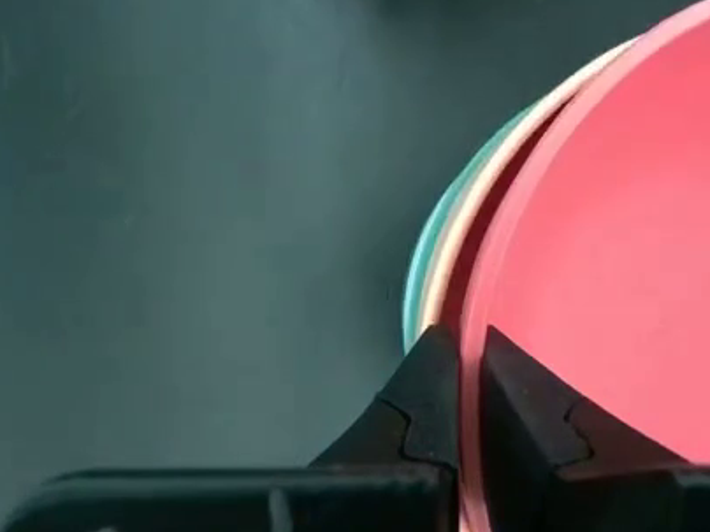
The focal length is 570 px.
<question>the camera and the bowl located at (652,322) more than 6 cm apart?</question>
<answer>yes</answer>
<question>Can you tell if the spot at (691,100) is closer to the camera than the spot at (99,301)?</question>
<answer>yes</answer>
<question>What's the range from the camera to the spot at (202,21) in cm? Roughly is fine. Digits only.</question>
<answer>27</answer>
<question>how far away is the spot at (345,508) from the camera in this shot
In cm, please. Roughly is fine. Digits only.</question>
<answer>4</answer>
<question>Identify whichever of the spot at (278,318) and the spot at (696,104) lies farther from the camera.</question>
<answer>spot at (278,318)</answer>
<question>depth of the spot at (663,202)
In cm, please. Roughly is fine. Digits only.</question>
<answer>13</answer>
